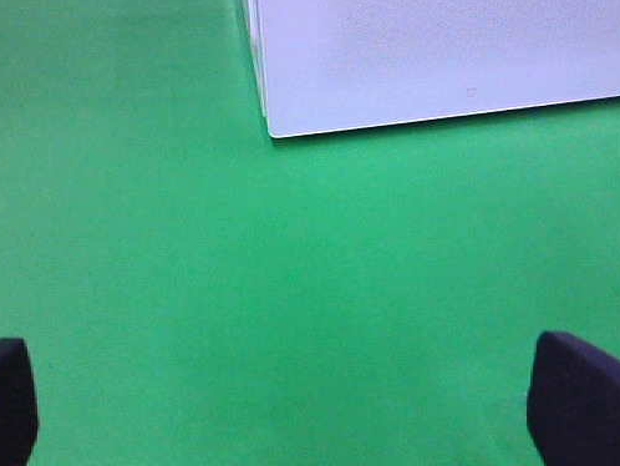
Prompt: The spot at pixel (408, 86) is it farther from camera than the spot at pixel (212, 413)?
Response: Yes.

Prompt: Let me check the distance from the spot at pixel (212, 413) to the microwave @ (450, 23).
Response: 31.9 cm.

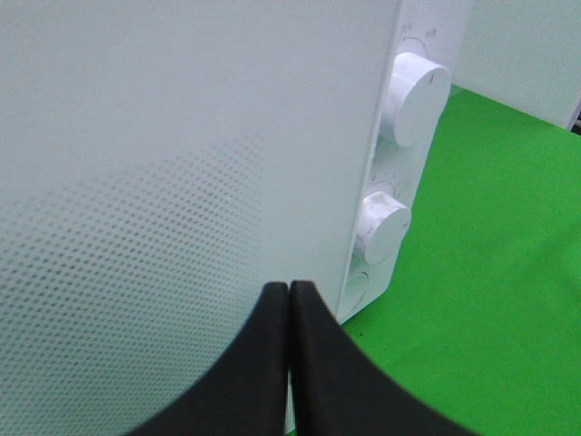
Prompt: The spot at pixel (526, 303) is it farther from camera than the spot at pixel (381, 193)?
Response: Yes.

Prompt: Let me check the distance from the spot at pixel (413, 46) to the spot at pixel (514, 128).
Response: 47.1 cm.

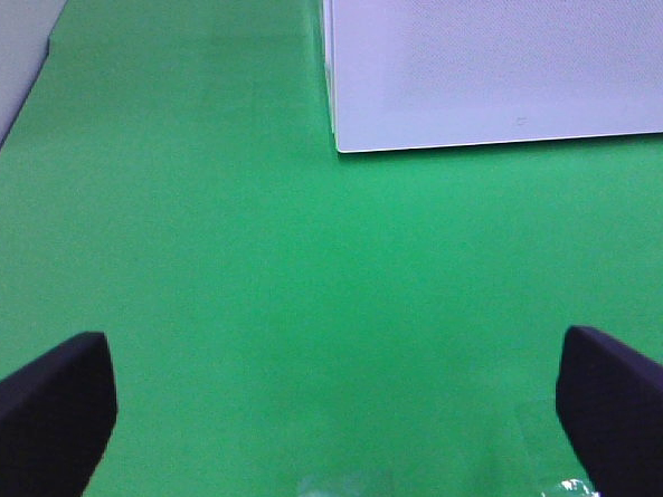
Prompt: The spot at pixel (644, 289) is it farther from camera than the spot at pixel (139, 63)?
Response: No.

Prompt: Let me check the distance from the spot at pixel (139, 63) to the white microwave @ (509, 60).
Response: 43.3 cm.

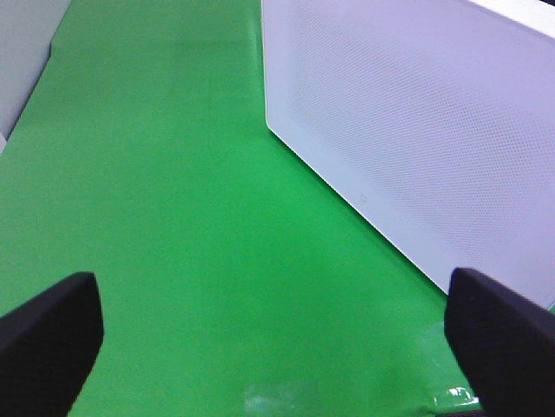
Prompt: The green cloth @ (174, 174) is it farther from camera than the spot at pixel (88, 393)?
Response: Yes.

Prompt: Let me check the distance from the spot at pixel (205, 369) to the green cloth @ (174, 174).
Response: 23.0 cm.

